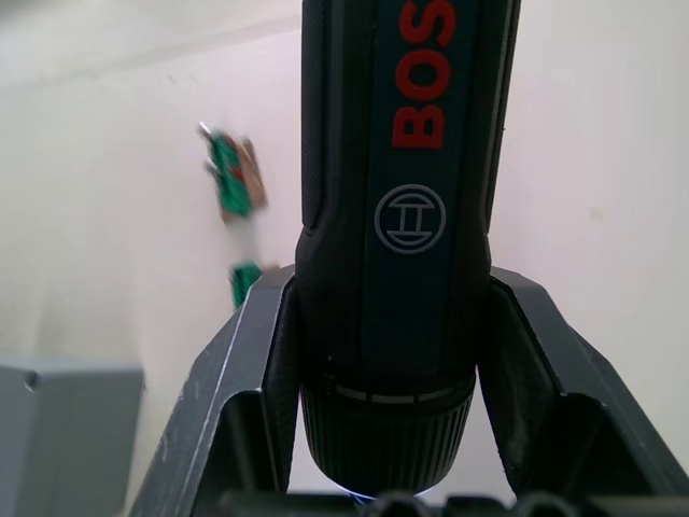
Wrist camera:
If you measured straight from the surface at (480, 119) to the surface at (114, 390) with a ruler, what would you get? 22.1 centimetres
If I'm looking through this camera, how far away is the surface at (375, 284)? 6.9 centimetres
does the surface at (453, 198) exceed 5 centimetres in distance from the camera yes
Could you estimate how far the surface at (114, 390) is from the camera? 21.1 centimetres
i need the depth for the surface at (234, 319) 7.1 centimetres
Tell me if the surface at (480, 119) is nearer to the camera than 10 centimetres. yes
